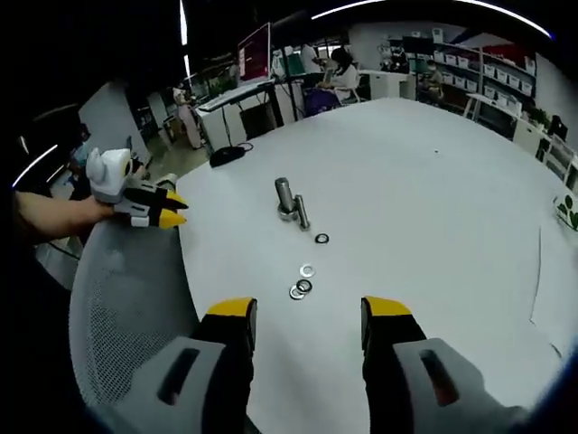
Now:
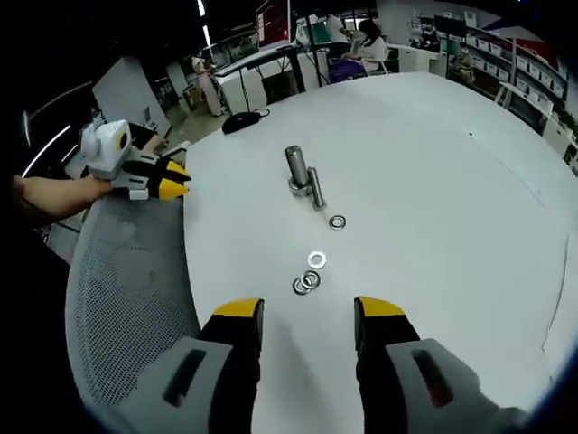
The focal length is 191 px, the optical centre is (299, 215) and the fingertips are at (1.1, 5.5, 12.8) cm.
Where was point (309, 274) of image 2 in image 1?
[302, 282]
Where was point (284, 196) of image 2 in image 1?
[273, 221]
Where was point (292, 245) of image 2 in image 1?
[284, 261]
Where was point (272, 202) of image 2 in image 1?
[263, 227]
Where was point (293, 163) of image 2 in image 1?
[282, 192]
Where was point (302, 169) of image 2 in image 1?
[289, 197]
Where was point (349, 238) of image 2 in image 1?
[335, 252]
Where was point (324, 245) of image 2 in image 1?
[312, 259]
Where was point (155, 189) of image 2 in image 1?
[156, 218]
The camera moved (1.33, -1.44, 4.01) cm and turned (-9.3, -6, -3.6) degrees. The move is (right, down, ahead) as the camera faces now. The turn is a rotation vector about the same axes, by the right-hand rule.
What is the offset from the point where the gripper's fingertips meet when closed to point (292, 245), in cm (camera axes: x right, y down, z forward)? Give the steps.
Match in image 1: (284, 261)
Lens distortion: small
With the camera's turn undone = (284, 261) rotated by (9.3, 6, 3.6) degrees = (302, 229)
Disparity in y = 229 - 245 = -16 px
Pixels from centre = 229 - 215 = 14 px
Depth = (focal length × move down - pixels from centre × move ahead) / disparity = (191 × (-1.44) - 14 × 4.01) / (-16) = (-275.04 - 56.14) / (-16) = -331.18 / (-16) = 20.7 cm
Right of the camera = (x - centre x) × depth / focal length = (292 - 299) × 20.7 / 191 = -0.8 cm
Down from the camera = (y - centre y) × depth / focal length = (245 - 215) × 20.7 / 191 = 3.3 cm
Offset = (right, down, depth) - fingertips = (-0.8, 3.3, 20.7) - (1.1, 5.5, 12.8) = (-1.9, -2.2, 7.9) cm
If I closed now, would that point be between the fingertips? no
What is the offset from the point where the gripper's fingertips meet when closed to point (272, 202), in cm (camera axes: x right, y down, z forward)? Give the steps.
Match in image 1: (263, 227)
Lens distortion: too large to triangulate
Estimated depth ≈ 26.1 cm
Right of the camera = (x - centre x) × depth / focal length = (272 - 299) × 26.1 / 191 = -3.7 cm
Down from the camera = (y - centre y) × depth / focal length = (202 - 215) × 26.1 / 191 = -1.8 cm
Offset = (right, down, depth) - fingertips = (-3.7, -1.8, 26.1) - (1.1, 5.5, 12.8) = (-4.8, -7.3, 13.3) cm
If I closed now, would that point be between the fingertips? no
